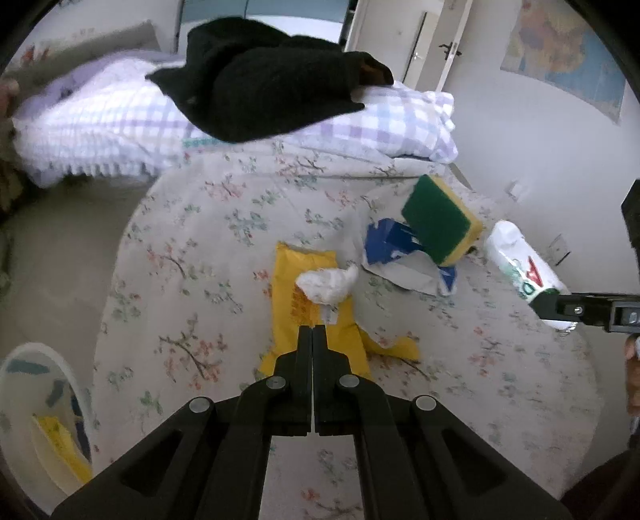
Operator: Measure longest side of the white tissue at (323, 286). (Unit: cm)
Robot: It's about 3.7 centimetres long.
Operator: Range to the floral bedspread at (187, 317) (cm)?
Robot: The depth is 16.7 centimetres.
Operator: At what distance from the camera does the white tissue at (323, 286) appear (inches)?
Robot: The depth is 6.5 inches.
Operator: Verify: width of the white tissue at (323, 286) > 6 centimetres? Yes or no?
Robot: no
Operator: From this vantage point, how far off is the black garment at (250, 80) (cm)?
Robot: The depth is 26.5 centimetres.
